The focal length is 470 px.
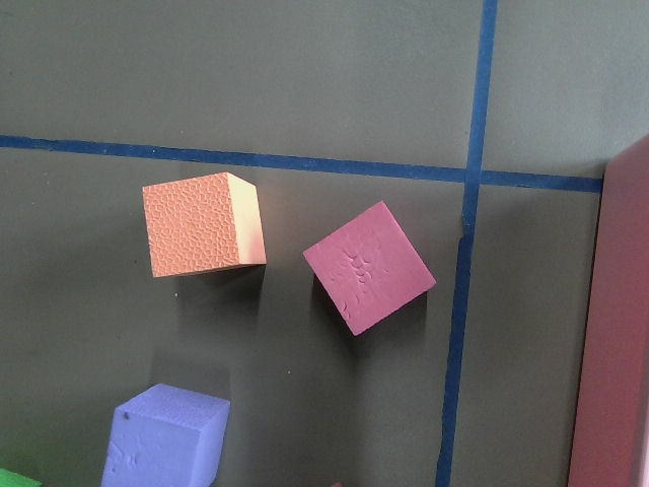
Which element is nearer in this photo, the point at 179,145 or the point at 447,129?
the point at 447,129

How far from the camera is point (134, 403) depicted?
31.8 cm

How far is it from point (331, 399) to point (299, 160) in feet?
0.589

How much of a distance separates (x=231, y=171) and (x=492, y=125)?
0.196 m

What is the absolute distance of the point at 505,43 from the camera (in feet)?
1.103

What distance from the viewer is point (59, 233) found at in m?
0.379

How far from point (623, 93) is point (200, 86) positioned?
308 mm

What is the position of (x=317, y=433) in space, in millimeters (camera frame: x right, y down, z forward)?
(-6, 142, 348)

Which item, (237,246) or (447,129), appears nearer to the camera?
(237,246)

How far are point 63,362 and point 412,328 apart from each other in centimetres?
27.8

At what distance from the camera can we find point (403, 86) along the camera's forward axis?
13.60 inches

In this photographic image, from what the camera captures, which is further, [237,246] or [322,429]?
[322,429]

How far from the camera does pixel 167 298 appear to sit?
0.365m

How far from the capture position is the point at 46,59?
38.4 centimetres

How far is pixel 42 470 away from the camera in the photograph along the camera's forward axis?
0.376 metres

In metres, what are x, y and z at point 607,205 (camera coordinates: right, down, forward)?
(0.187, -0.024, 0.310)

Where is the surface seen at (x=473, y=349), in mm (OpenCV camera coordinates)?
(105, 77, 334)

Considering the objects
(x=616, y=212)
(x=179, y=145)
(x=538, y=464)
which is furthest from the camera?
(x=179, y=145)

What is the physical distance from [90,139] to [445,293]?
0.995 ft

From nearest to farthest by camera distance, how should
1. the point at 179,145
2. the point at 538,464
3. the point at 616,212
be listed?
the point at 616,212 < the point at 538,464 < the point at 179,145

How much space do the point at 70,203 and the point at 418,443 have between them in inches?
12.89

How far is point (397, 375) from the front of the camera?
1.118 feet

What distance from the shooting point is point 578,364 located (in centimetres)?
32.5
